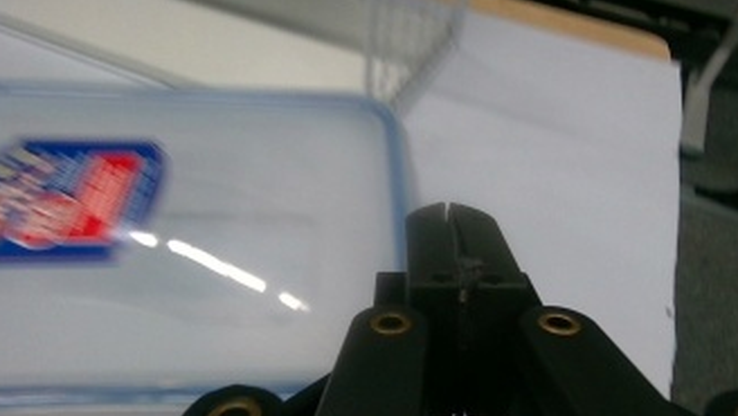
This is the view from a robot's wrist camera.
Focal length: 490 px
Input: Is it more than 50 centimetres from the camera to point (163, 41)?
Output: No
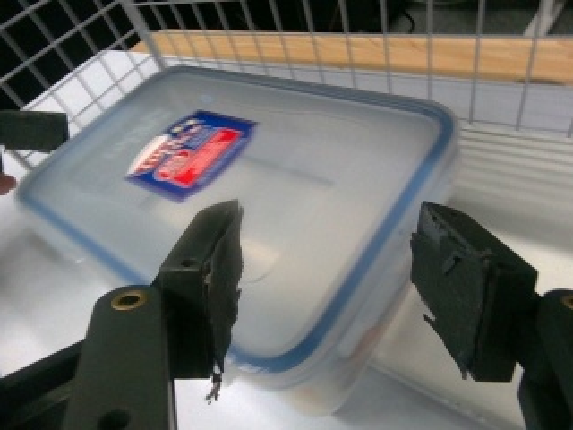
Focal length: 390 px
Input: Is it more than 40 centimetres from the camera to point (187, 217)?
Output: No
